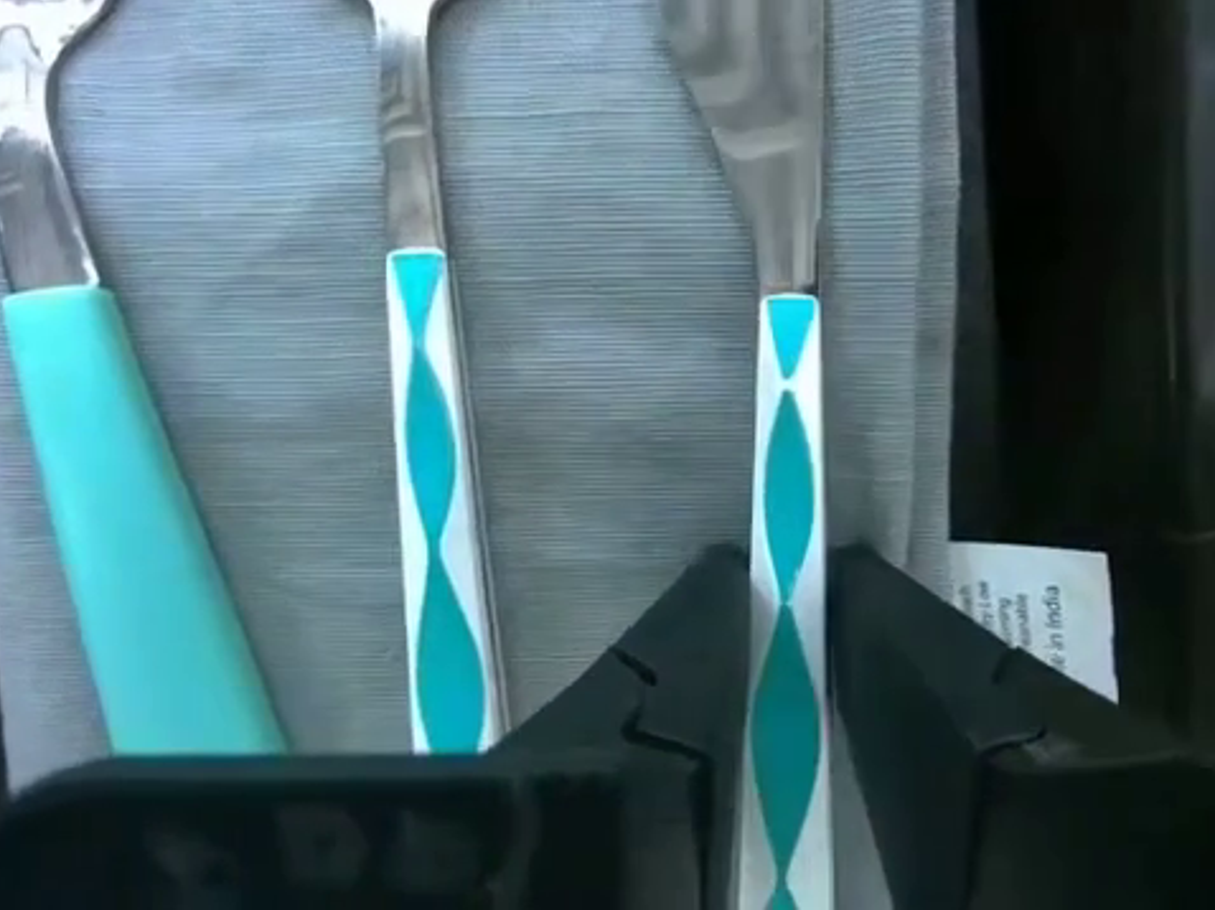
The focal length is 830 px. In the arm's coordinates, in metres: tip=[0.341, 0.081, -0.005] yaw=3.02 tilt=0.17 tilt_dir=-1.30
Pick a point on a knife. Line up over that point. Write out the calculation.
Knife: at (784, 507)
Where the gripper would land: (805, 594)
Offset right in the picture ≈ -0.004 m
Offset up in the picture ≈ 0.013 m
Picture right, in the arm's axes = (cos(yaw), sin(yaw)) = (cos(3.02), sin(3.02)) = (-0.993, 0.121)
Picture up, in the arm's axes = (-sin(yaw), cos(yaw)) = (-0.121, -0.993)
Move = offset right · picture right + offset up · picture up = -0.004 · (-0.993, 0.121) + 0.013 · (-0.121, -0.993) = (0.002, -0.013) m
New position = tip + move = (0.341, 0.081) + (0.002, -0.013) = (0.343, 0.068) m
Length of the move = √(0.002² + (-0.013)²) = 0.013 m
Lined up before the move (within 0.02 m)? 0.013 < 0.02, so yes
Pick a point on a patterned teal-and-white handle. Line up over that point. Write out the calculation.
Patterned teal-and-white handle: at (433, 479)
Where the gripper would land: (805, 594)
Offset right in the picture ≈ -0.049 m
Offset up in the picture ≈ 0.015 m
Picture right, in the arm's axes = (cos(yaw), sin(yaw)) = (cos(3.02), sin(3.02)) = (-0.993, 0.121)
Picture up, in the arm's axes = (-sin(yaw), cos(yaw)) = (-0.121, -0.993)
Move = offset right · picture right + offset up · picture up = -0.049 · (-0.993, 0.121) + 0.015 · (-0.121, -0.993) = (0.047, -0.021) m
New position = tip + move = (0.341, 0.081) + (0.047, -0.021) = (0.388, 0.060) m
Length of the move = √(0.047² + (-0.021)²) = 0.051 m
Lined up before the move (within 0.02 m)? 0.051 ≥ 0.02, so no
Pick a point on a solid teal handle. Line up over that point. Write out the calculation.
Solid teal handle: at (110, 479)
Where the gripper would land: (805, 594)
Offset right in the picture ≈ -0.091 m
Offset up in the picture ≈ 0.015 m
Picture right, in the arm's axes = (cos(yaw), sin(yaw)) = (cos(3.02), sin(3.02)) = (-0.993, 0.121)
Picture up, in the arm's axes = (-sin(yaw), cos(yaw)) = (-0.121, -0.993)
Move = offset right · picture right + offset up · picture up = -0.091 · (-0.993, 0.121) + 0.015 · (-0.121, -0.993) = (0.089, -0.026) m
New position = tip + move = (0.341, 0.081) + (0.089, -0.026) = (0.430, 0.055) m
Length of the move = √(0.089² + (-0.026)²) = 0.093 m
Lined up before the move (within 0.02 m)? 0.093 ≥ 0.02, so no
